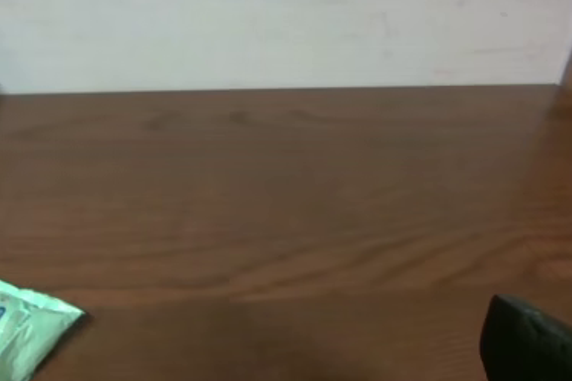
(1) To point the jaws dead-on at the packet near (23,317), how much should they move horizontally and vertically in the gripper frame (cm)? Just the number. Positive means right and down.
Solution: -11.1, 11.8
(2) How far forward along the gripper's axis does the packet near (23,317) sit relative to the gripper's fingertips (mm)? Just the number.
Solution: 138
